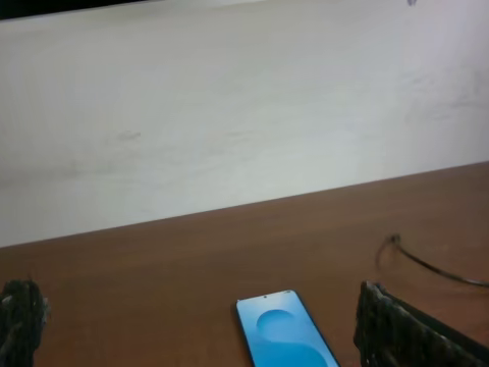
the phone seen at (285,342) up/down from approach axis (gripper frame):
down: 215 millimeters
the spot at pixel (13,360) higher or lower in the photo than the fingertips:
lower
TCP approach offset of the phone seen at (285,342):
156 millimeters
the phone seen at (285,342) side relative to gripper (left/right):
right
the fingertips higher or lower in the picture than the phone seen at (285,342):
higher
